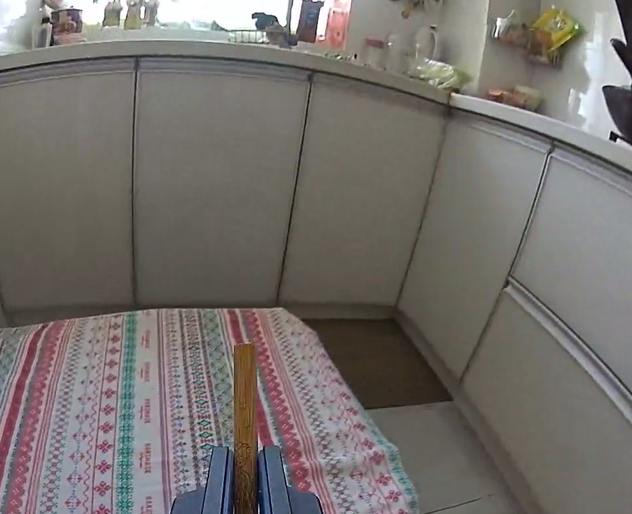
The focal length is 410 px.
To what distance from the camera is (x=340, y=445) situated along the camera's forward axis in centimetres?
43.9

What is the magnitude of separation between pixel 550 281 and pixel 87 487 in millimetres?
864

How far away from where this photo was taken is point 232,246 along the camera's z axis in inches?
41.26

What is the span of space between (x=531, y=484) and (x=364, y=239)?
2.550ft

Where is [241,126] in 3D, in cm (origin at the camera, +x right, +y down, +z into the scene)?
(-16.4, -31.7, 92.5)

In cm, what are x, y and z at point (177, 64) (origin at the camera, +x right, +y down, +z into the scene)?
(-28.5, -45.5, 81.4)

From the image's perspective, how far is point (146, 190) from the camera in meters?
0.911

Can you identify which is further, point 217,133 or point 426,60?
point 426,60

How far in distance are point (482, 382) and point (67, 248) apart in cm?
109.9

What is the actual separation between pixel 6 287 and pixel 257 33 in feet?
3.570

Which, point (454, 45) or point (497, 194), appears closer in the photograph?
point (497, 194)

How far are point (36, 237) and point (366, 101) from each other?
0.904 metres

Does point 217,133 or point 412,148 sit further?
point 412,148

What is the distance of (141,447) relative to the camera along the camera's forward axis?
37.4 cm

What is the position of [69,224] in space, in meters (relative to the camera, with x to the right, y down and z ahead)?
(-0.597, -0.110, 0.874)

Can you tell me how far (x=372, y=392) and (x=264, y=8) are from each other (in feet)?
4.045

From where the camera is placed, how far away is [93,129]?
80.4 cm

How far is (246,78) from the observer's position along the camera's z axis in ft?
2.892

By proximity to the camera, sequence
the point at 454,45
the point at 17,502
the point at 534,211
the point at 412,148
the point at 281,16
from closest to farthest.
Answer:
1. the point at 17,502
2. the point at 534,211
3. the point at 412,148
4. the point at 281,16
5. the point at 454,45

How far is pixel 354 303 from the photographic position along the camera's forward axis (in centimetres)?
126.0

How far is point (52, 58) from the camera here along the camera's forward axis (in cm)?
69.3

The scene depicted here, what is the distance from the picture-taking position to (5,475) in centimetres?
28.2

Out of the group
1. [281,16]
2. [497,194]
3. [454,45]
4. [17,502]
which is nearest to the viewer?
[17,502]
